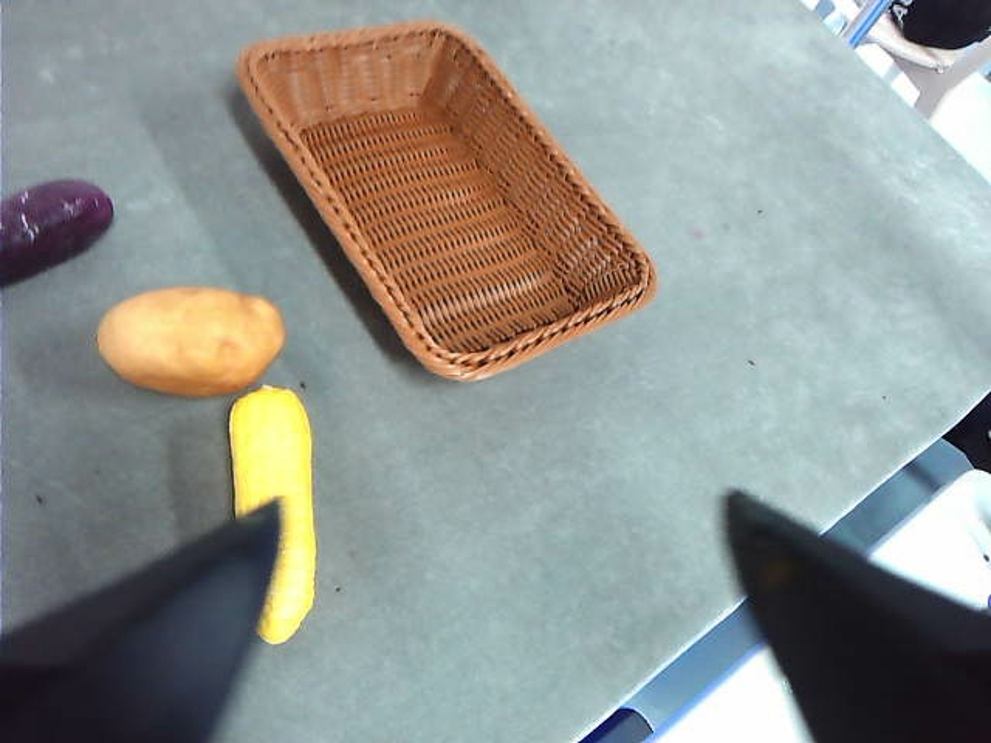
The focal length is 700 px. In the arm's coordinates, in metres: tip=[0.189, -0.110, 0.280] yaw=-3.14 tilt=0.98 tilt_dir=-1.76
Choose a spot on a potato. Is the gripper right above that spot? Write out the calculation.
Potato: at (194, 341)
Where the gripper would land: (358, 727)
Gap right in the picture ~ -0.112 m
Gap up in the picture ~ 0.171 m
Picture right, in the arm's axes = (cos(yaw), sin(yaw)) = (cos(-3.14), sin(-3.14)) = (-1.000, -0.002)
Picture up, in the arm's axes = (-sin(yaw), cos(yaw)) = (0.002, -1.000)
Move = gap right * picture right + gap up * picture up = -0.112 * (-1.000, -0.002) + 0.171 * (0.002, -1.000) = (0.112, -0.171) m
Goal = tip + move = (0.189, -0.110) + (0.112, -0.171) = (0.301, -0.281) m
Distance to move = sqrt(0.112**2 + (-0.171)**2) = 0.204 m
Lined up (within 0.02 m)? 0.204 >= 0.02, so no
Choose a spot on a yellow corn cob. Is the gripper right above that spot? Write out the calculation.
Yellow corn cob: at (270, 424)
Where the gripper would land: (358, 727)
Gap right in the picture ~ -0.067 m
Gap up in the picture ~ 0.137 m
Picture right, in the arm's axes = (cos(yaw), sin(yaw)) = (cos(-3.14), sin(-3.14)) = (-1.000, -0.002)
Picture up, in the arm's axes = (-sin(yaw), cos(yaw)) = (0.002, -1.000)
Move = gap right * picture right + gap up * picture up = -0.067 * (-1.000, -0.002) + 0.137 * (0.002, -1.000) = (0.067, -0.137) m
Goal = tip + move = (0.189, -0.110) + (0.067, -0.137) = (0.256, -0.247) m
Distance to move = sqrt(0.067**2 + (-0.137)**2) = 0.153 m
Lined up (within 0.02 m)? 0.153 >= 0.02, so no
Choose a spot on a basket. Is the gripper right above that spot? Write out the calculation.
Basket: at (476, 232)
Where the gripper would land: (358, 727)
Gap right in the picture ~ 0.049 m
Gap up in the picture ~ 0.341 m
Picture right, in the arm's axes = (cos(yaw), sin(yaw)) = (cos(-3.14), sin(-3.14)) = (-1.000, -0.002)
Picture up, in the arm's axes = (-sin(yaw), cos(yaw)) = (0.002, -1.000)
Move = gap right * picture right + gap up * picture up = 0.049 * (-1.000, -0.002) + 0.341 * (0.002, -1.000) = (-0.048, -0.341) m
Goal = tip + move = (0.189, -0.110) + (-0.048, -0.341) = (0.141, -0.451) m
Distance to move = sqrt((-0.048)**2 + (-0.341)**2) = 0.344 m
Lined up (within 0.02 m)? 0.344 >= 0.02, so no
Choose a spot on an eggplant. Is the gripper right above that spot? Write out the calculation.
Eggplant: at (53, 220)
Where the gripper would land: (358, 727)
Gap right in the picture ~ -0.209 m
Gap up in the picture ~ 0.252 m
Picture right, in the arm's axes = (cos(yaw), sin(yaw)) = (cos(-3.14), sin(-3.14)) = (-1.000, -0.002)
Picture up, in the arm's axes = (-sin(yaw), cos(yaw)) = (0.002, -1.000)
Move = gap right * picture right + gap up * picture up = -0.209 * (-1.000, -0.002) + 0.252 * (0.002, -1.000) = (0.210, -0.252) m
Goal = tip + move = (0.189, -0.110) + (0.210, -0.252) = (0.399, -0.362) m
Distance to move = sqrt(0.210**2 + (-0.252)**2) = 0.328 m
Lined up (within 0.02 m)? 0.328 >= 0.02, so no
